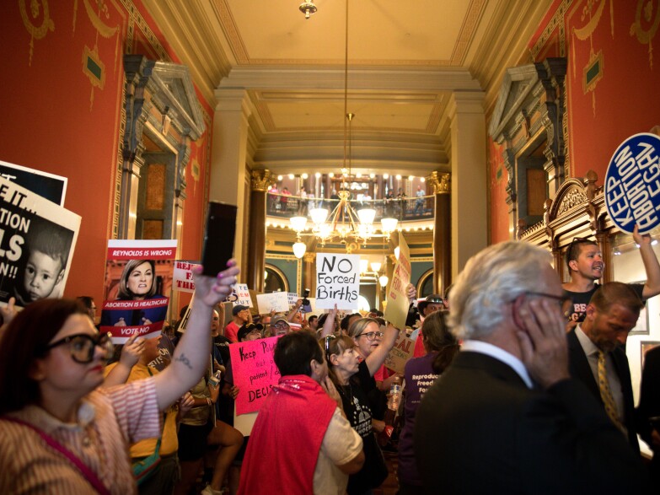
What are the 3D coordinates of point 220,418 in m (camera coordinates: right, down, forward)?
(-0.98, 1.53, 5.06)

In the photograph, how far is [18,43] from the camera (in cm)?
451

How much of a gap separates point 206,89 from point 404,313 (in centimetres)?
743

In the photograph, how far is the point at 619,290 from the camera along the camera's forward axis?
2.39m

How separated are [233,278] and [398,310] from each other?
2437mm

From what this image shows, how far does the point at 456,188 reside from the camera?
10.7 meters

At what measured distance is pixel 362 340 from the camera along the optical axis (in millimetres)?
4122

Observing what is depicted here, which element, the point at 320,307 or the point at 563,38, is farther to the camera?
the point at 563,38

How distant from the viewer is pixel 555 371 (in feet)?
4.32

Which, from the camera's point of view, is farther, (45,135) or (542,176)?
(542,176)

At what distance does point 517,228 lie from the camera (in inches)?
291

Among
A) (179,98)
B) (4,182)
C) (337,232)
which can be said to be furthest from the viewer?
(337,232)

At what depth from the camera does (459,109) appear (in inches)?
416

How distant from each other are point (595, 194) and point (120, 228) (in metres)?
5.07

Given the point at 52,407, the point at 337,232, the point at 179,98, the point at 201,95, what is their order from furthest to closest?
the point at 337,232
the point at 201,95
the point at 179,98
the point at 52,407

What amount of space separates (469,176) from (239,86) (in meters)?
4.61

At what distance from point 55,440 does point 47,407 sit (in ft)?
0.41

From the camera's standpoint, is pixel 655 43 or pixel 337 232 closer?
pixel 655 43

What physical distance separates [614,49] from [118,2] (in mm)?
5351

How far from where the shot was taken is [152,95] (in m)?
7.32

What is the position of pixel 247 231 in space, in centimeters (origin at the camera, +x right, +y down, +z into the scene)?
(-200, -39, 1375)

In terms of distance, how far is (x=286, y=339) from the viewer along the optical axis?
2817mm

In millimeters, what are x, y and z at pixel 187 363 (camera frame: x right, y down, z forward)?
(-458, 374, 1827)
